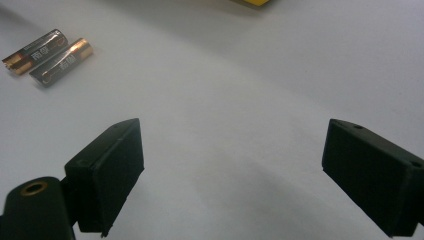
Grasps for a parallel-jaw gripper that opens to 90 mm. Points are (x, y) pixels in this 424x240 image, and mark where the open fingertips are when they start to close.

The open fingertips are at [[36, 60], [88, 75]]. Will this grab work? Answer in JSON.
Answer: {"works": false, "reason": "blocked"}

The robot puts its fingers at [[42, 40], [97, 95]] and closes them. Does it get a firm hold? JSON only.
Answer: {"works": false, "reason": "blocked"}

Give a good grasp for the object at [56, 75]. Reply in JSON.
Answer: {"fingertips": [[33, 91], [95, 42]]}

